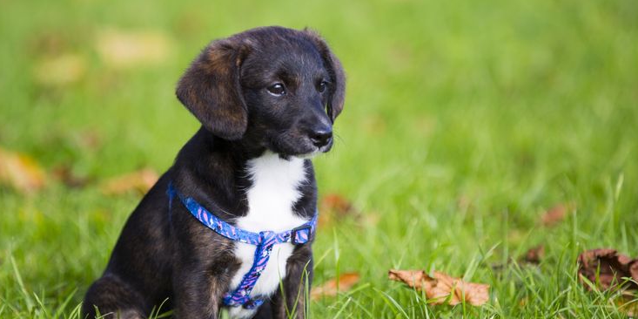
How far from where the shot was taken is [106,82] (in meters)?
6.99

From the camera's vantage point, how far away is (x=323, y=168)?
210 inches

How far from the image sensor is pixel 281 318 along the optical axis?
313 cm

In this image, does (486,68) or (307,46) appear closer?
(307,46)

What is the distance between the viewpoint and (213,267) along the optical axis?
9.54ft

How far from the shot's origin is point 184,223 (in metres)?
2.94

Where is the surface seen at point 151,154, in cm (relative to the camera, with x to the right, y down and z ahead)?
(-116, -3, 548)

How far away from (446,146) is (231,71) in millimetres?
3017

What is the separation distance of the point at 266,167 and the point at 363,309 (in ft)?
2.50

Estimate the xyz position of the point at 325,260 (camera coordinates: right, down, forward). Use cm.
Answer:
(3, 49, 392)

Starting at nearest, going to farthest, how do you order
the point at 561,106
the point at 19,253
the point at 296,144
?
the point at 296,144, the point at 19,253, the point at 561,106

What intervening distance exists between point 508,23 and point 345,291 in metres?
4.96

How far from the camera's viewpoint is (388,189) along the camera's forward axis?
4.97 metres

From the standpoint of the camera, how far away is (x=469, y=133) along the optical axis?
583 cm

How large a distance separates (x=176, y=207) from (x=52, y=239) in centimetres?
158

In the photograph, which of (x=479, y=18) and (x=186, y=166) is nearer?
(x=186, y=166)

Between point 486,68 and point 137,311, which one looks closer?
point 137,311

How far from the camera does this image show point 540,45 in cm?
736

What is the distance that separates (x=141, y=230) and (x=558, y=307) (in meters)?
1.64

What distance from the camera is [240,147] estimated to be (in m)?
2.98

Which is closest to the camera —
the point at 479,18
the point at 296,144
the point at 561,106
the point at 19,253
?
the point at 296,144

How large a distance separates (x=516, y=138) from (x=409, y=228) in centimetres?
193

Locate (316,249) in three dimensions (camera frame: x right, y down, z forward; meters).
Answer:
(-0.01, 0.45, 4.04)
